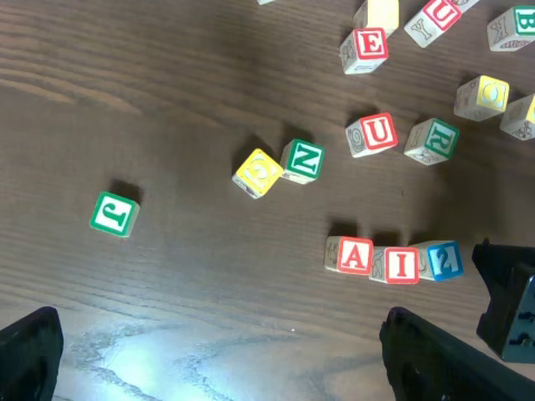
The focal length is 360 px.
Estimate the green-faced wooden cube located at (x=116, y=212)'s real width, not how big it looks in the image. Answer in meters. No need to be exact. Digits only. 0.03
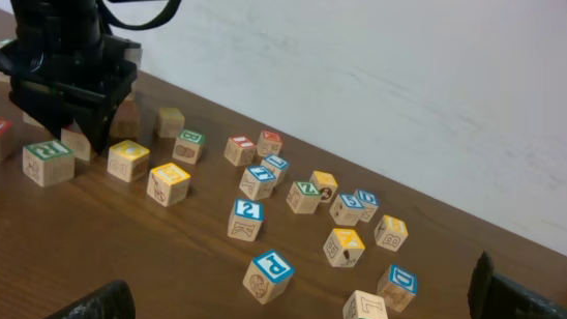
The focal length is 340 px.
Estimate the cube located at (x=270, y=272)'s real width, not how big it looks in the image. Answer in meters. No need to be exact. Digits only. 0.04
